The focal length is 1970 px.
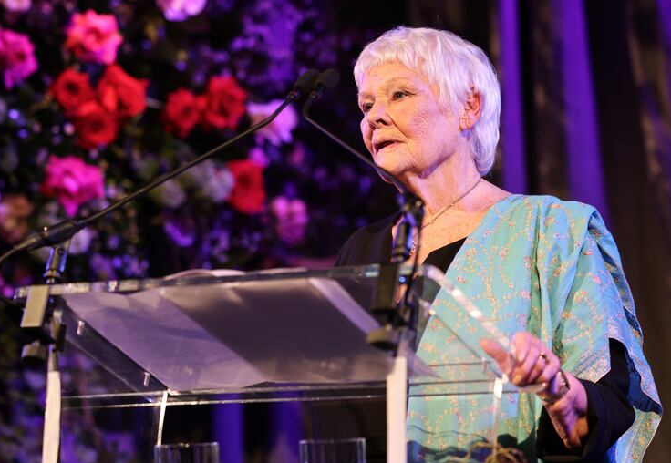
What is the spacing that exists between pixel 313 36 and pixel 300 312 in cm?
359

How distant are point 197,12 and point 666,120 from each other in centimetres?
120

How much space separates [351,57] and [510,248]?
2729mm

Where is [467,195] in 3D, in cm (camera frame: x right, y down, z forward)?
(23, -6, 338)

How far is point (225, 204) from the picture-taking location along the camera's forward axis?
16.2 feet

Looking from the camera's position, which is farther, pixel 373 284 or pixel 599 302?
pixel 599 302

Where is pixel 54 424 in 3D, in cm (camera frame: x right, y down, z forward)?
(-31, 21, 219)

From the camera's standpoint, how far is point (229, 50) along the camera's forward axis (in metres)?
5.22

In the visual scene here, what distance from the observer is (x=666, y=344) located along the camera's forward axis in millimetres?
4562

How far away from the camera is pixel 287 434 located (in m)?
5.00

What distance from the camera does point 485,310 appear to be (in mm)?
2671

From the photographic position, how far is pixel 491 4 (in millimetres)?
5181

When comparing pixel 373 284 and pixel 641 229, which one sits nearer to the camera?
pixel 373 284

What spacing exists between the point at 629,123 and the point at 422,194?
60.0 inches

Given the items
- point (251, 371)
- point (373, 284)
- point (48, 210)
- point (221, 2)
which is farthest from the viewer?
point (221, 2)

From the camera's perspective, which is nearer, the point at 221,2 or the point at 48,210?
the point at 48,210

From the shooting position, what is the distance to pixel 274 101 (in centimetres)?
524

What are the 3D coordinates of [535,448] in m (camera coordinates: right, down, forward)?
(0.26, 0.28, 2.51)

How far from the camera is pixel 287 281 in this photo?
197cm

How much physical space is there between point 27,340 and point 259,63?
108 cm

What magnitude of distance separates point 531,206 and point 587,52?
2.01 metres

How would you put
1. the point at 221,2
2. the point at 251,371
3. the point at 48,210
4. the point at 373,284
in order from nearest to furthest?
the point at 373,284, the point at 251,371, the point at 48,210, the point at 221,2

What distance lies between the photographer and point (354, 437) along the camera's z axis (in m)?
2.61
